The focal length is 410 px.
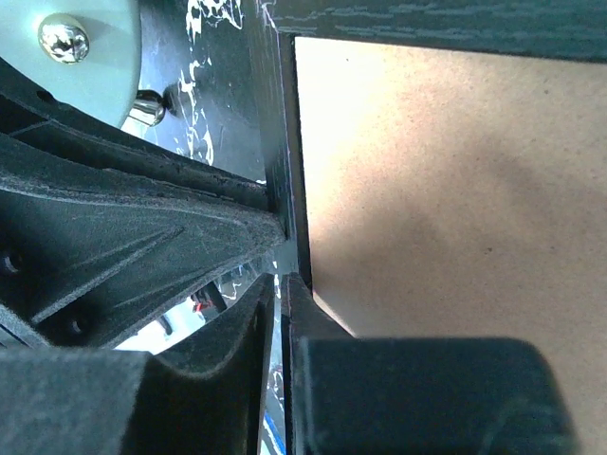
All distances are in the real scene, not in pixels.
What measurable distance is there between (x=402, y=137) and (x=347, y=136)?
0.02 meters

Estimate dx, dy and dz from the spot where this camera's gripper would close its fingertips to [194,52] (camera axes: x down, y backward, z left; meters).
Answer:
(-0.112, -0.068, 0.048)

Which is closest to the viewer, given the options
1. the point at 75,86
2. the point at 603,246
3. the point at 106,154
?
the point at 603,246

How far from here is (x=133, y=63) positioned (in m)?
0.23

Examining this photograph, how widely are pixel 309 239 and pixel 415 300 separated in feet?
0.16

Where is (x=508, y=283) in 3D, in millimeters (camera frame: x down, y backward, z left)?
(11, -81, -41)

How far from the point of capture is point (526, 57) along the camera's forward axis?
6.4 centimetres

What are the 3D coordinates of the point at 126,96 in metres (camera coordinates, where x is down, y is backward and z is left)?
(-0.079, -0.247, 0.107)

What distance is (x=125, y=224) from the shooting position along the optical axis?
0.12m

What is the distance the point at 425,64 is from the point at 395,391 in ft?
0.23

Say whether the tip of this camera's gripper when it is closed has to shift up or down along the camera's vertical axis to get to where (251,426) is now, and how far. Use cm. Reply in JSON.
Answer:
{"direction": "down", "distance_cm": 2.8}

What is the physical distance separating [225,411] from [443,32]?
7.4 centimetres

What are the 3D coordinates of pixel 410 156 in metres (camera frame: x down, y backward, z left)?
(-0.016, -0.093, -0.024)

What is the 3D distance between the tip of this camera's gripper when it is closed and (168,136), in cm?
20.9

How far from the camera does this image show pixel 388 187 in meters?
0.10

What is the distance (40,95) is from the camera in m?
0.12

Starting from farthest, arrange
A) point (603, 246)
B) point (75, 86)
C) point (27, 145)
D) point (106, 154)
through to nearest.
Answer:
point (75, 86), point (106, 154), point (27, 145), point (603, 246)

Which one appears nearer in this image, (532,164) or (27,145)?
(532,164)

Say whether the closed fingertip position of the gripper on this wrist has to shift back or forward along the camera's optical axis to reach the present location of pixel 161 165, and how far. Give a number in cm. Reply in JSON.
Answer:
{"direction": "back", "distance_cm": 2.0}

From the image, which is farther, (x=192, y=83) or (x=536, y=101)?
(x=192, y=83)

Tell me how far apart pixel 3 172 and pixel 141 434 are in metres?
0.08

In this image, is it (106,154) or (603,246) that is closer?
(603,246)

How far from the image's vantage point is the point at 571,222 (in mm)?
67

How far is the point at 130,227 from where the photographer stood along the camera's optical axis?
0.384 ft

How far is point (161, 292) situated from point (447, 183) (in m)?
0.10

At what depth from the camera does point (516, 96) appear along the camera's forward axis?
68 millimetres

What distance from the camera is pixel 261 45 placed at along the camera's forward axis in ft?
0.42
